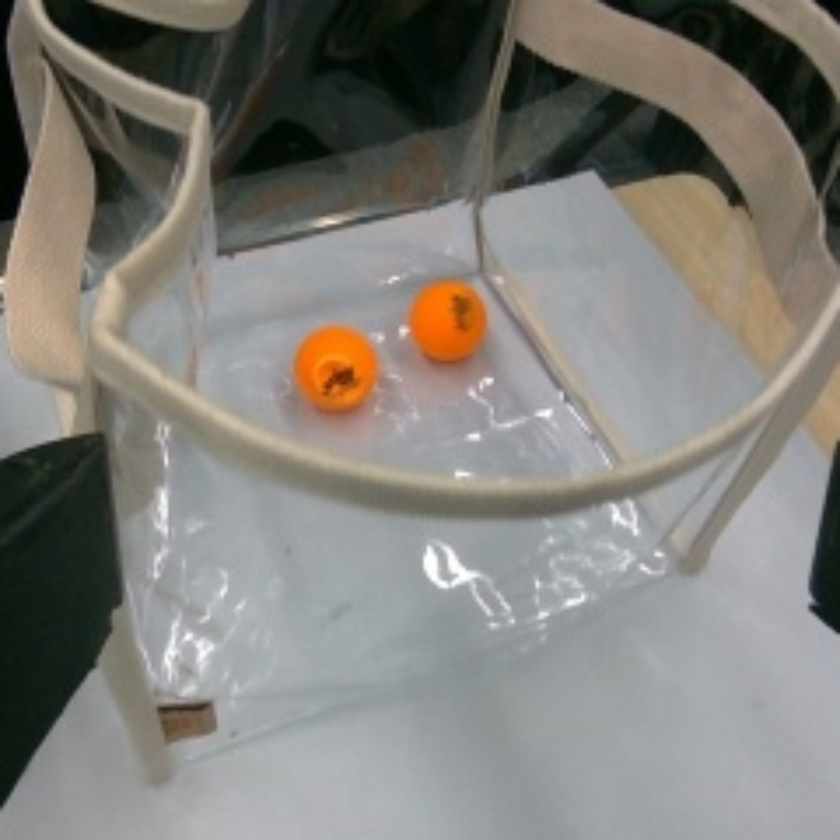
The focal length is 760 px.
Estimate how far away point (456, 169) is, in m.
0.39
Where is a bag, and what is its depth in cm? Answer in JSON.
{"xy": [673, 271], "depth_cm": 46.4}
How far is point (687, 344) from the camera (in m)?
0.43
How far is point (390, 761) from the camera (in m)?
0.29
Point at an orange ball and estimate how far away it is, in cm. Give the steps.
Location: (446, 323)
Edge pixels: (448, 281), (448, 358)
Size in pixels = 358 - 281 = 77 px
Physical size ≈ 4.1 cm
Depth = focal length · physical size / size in pixels = 760 · 4.1 / 77 = 40.5 cm
